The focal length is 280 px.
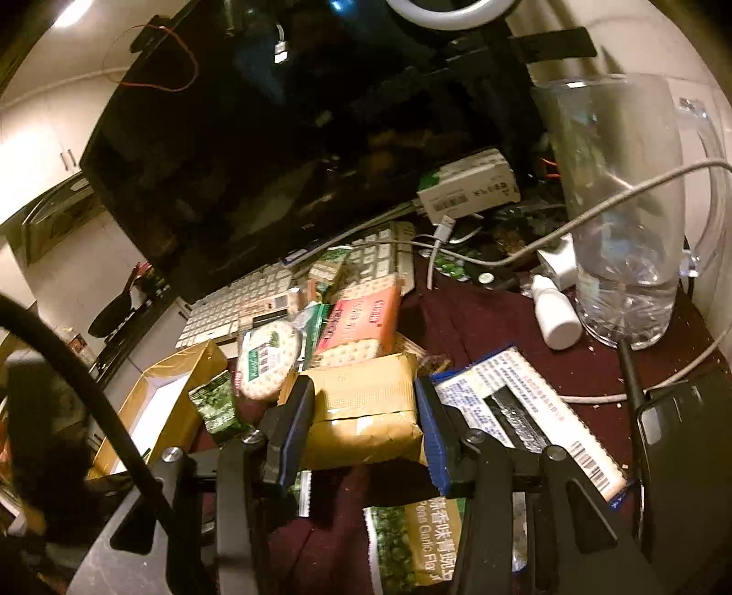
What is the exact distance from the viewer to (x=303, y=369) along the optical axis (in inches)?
7.54

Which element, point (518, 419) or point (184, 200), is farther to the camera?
point (184, 200)

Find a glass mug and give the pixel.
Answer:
(627,206)

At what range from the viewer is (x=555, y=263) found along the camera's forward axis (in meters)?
0.166

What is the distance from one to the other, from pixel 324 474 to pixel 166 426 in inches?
6.96

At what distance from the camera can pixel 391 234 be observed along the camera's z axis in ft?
1.013

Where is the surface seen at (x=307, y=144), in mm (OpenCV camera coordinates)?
(-70, -206, 310)

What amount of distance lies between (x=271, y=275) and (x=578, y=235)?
36.0 centimetres

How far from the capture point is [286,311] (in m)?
0.279

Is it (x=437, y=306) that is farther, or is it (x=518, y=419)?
(x=437, y=306)

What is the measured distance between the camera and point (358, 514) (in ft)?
0.399

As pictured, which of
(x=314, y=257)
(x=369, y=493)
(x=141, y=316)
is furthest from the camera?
(x=141, y=316)

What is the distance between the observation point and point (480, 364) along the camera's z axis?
13.5 cm

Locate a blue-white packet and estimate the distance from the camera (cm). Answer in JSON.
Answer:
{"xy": [526, 412], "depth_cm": 10.3}

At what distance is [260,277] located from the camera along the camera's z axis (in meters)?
0.396

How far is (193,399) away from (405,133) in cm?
34.8

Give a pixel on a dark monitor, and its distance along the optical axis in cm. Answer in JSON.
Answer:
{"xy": [284, 137], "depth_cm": 30.6}

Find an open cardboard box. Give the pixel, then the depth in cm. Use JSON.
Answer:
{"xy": [174, 412], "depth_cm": 22.5}

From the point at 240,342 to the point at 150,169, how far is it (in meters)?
0.345

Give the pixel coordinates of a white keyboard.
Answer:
(256,293)

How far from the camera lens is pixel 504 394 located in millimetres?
115

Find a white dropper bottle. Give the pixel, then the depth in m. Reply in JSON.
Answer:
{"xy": [556, 316], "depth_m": 0.132}

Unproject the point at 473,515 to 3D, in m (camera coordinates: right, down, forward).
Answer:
(0.024, 0.045, 0.047)
